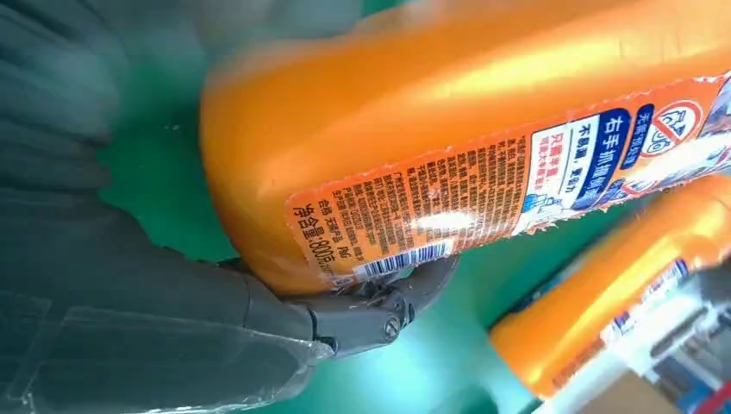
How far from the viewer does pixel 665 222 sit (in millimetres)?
318

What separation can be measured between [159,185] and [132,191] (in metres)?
0.010

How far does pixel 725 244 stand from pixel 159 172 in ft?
1.393

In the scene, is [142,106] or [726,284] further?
[726,284]

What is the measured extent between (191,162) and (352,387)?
0.838 ft

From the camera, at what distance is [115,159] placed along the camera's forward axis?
0.455 ft

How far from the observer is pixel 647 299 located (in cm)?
31.7

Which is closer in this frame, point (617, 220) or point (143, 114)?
point (143, 114)

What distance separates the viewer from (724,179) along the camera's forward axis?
0.321 m

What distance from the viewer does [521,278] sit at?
1.140ft

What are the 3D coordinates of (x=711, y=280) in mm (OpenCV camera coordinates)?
(657, 135, 701)

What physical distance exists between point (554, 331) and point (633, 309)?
0.069 meters

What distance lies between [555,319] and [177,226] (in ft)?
1.015

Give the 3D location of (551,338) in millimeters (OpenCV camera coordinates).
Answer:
(161, 112, 321)

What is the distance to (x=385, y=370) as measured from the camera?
0.336 metres

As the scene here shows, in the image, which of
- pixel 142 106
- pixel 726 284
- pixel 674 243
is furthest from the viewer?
pixel 726 284

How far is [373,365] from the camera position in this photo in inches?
12.69

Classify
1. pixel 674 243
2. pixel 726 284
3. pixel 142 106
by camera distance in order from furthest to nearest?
pixel 726 284, pixel 674 243, pixel 142 106

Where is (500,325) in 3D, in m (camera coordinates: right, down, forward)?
(0.130, 0.112, 0.359)

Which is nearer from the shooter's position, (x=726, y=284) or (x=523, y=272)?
(x=523, y=272)

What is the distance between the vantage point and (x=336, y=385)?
0.313 metres

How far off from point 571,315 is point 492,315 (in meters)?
0.072

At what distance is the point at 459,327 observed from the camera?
351 mm
